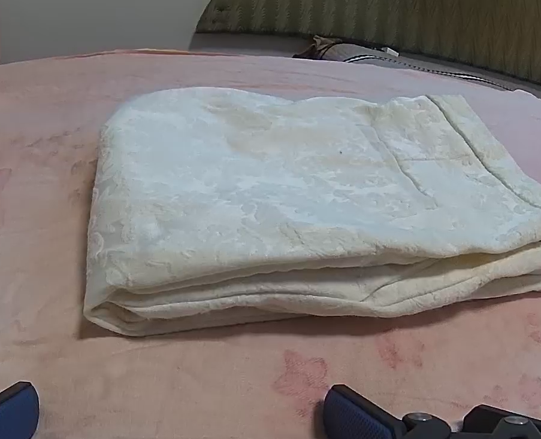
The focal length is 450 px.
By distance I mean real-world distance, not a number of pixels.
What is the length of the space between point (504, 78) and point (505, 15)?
0.859ft

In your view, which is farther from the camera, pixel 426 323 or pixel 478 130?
pixel 478 130

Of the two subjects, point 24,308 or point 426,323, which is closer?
point 24,308

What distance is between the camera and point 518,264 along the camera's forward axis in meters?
0.20

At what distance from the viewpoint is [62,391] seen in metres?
0.13

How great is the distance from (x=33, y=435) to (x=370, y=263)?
13.6cm

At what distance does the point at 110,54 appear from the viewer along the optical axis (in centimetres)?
67.9

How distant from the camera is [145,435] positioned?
12.3 centimetres

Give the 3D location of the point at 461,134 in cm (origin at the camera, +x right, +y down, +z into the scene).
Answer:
(14.7, -6.8, 31.7)

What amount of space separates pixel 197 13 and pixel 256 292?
146.6cm

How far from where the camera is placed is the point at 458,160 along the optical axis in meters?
0.30

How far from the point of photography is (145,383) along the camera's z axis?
0.14 m

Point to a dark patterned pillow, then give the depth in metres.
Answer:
(337, 48), 1.319 metres

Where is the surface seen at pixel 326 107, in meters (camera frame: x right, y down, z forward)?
(0.044, -0.085, 0.333)

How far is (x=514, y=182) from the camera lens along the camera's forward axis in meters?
0.27

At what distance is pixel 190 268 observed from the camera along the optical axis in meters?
0.15

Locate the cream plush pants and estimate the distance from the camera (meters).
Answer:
[301,207], 0.190 meters

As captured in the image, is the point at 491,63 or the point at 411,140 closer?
the point at 411,140

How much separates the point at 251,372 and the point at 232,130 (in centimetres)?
17.3
